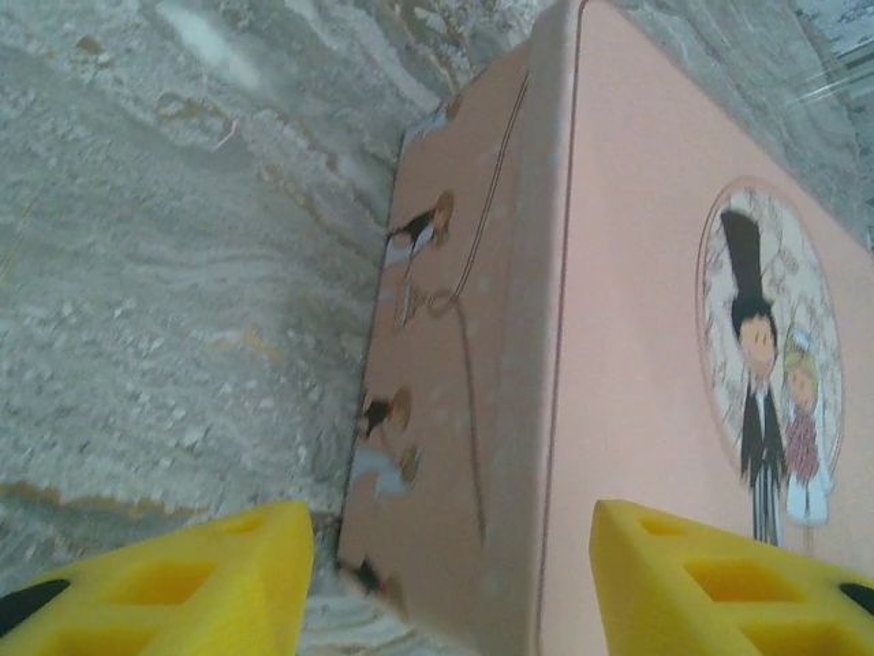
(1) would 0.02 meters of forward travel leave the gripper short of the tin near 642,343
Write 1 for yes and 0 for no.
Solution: 1
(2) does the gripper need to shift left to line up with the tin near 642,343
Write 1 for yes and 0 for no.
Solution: 0
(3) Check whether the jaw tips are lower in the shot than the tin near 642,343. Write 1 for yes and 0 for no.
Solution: 1
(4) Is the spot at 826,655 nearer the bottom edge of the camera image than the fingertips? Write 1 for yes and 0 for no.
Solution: 1
